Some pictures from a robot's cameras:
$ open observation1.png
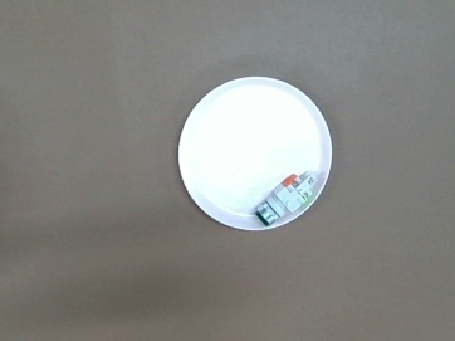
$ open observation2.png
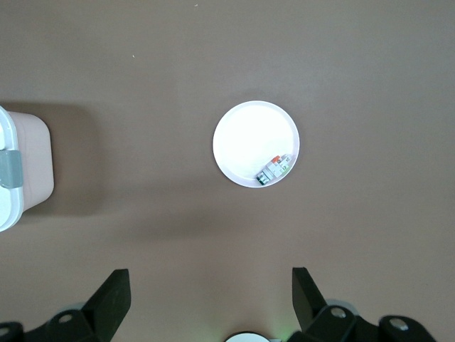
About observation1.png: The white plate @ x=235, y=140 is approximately 7.3 inches in width.
